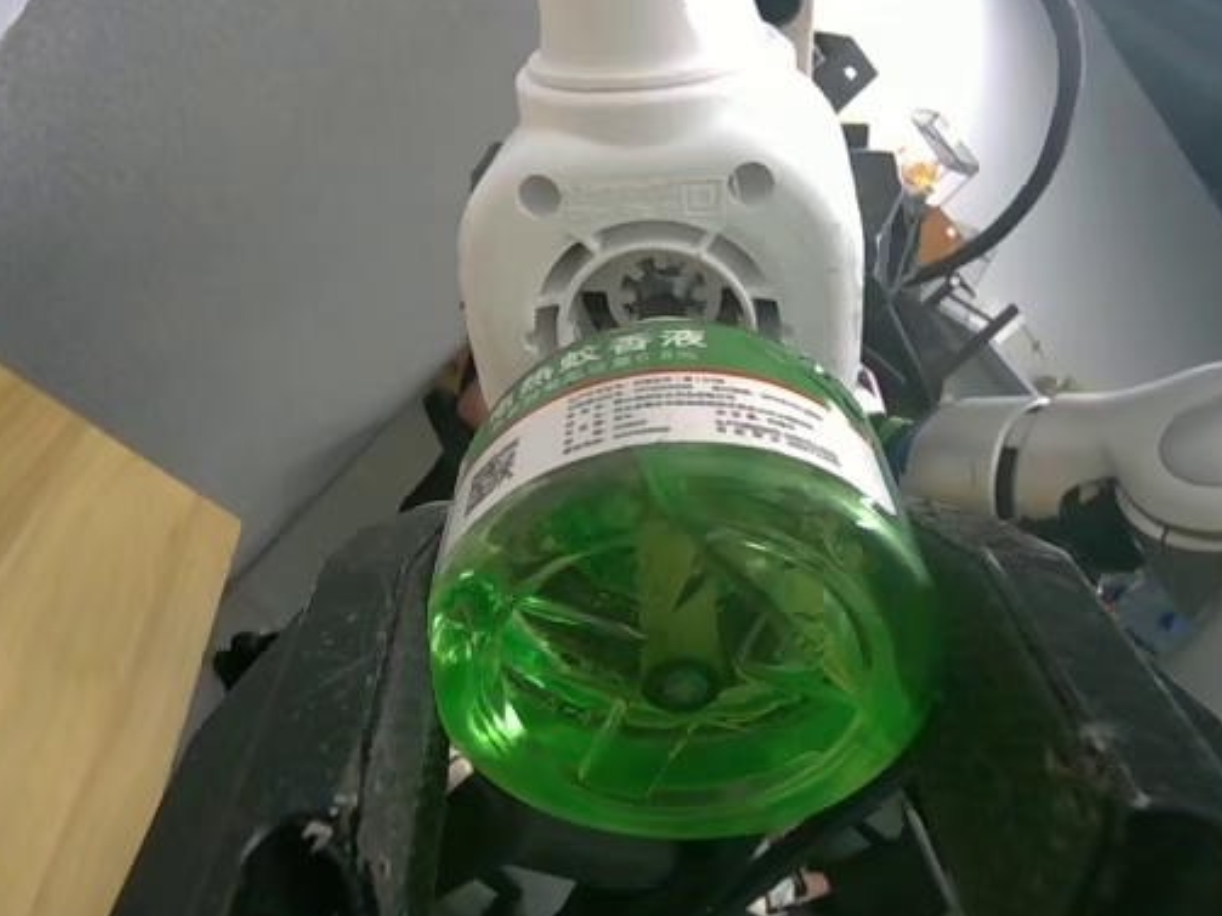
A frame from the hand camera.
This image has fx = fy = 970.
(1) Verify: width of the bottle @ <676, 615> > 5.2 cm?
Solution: no
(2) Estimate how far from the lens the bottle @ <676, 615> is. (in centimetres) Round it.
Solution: 8 cm
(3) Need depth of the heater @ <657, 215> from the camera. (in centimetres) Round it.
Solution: 11 cm
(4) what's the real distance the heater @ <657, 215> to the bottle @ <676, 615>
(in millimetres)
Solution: 52 mm
